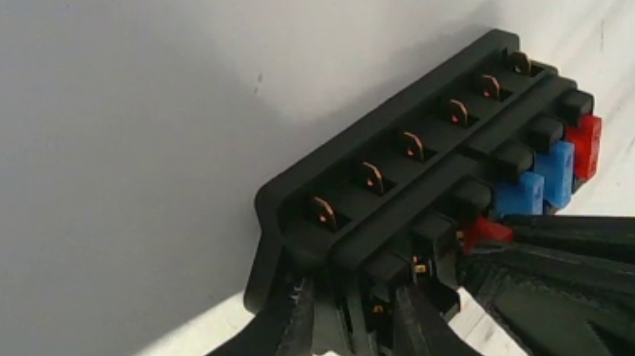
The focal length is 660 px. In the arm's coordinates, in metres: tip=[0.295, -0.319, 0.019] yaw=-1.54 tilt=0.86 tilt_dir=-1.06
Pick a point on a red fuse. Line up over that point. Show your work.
Red fuse: at (583, 136)
Going straight down, the gripper lands at: (325, 286)
Error right in the image ≈ 0.080 m
Error up in the image ≈ 0.019 m
Image right, in the arm's axes = (cos(yaw), sin(yaw)) = (cos(-1.54), sin(-1.54)) = (0.031, -1.000)
Image up, in the arm's axes = (-sin(yaw), cos(yaw)) = (1.000, 0.031)
Move = error right · image right + error up · image up = 0.080 · (0.031, -1.000) + 0.019 · (1.000, 0.031) = (0.021, -0.079) m
Goal = tip + move = (0.295, -0.319) + (0.021, -0.079) = (0.316, -0.398) m
Length of the move = √(0.021² + (-0.079)²) = 0.082 m
Lined up before the move (within 0.02 m)? 0.082 ≥ 0.02, so no
